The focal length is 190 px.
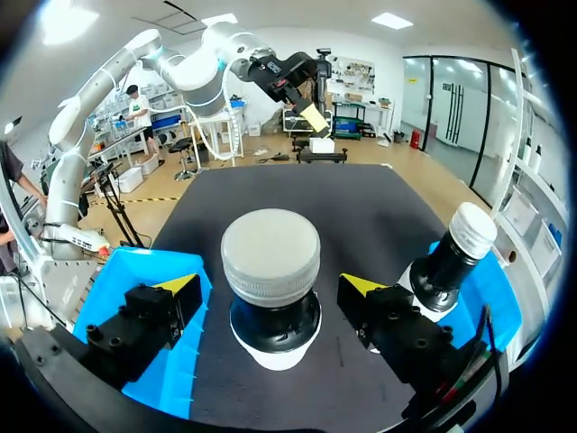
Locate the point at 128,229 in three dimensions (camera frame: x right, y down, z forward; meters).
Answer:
(-1.438, 0.176, 1.414)

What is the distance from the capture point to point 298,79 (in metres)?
0.29

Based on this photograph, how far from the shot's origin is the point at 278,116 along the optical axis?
3.75 meters

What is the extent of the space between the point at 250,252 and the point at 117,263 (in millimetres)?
292

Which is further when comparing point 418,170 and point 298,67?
point 418,170

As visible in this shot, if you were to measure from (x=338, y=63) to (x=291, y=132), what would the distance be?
2084 millimetres

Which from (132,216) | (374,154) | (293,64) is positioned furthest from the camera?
(374,154)

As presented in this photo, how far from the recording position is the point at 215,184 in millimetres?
523

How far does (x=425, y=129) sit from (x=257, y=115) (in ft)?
12.89

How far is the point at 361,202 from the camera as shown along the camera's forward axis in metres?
0.43

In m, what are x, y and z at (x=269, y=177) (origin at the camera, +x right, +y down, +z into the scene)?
(-0.026, -0.098, 0.543)

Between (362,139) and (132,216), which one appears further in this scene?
(362,139)

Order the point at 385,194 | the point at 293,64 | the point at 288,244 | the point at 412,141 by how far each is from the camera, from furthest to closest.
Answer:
the point at 412,141 → the point at 385,194 → the point at 293,64 → the point at 288,244

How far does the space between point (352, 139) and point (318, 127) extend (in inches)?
152.90

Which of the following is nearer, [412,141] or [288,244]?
[288,244]

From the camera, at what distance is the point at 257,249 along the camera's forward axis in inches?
2.70

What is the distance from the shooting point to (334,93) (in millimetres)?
3610

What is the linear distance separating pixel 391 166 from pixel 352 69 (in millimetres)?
2645

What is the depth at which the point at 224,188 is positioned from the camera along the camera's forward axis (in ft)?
1.65

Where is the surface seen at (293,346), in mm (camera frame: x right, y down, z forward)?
(9, 77, 89)

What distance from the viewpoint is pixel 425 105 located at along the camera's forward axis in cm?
288.2

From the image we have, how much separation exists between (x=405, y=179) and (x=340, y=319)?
103.85 inches

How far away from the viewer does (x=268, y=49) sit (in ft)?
0.89
